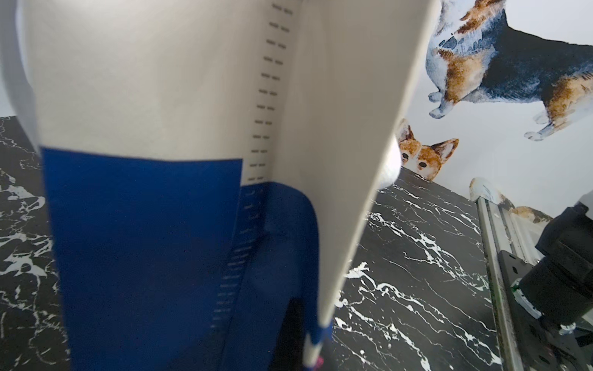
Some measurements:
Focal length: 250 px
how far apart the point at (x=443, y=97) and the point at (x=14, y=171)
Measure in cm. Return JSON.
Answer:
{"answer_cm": 74.6}
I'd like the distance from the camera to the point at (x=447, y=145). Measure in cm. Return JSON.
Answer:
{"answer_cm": 60.7}
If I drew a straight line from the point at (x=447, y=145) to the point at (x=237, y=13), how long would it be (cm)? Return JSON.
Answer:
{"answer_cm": 67.4}
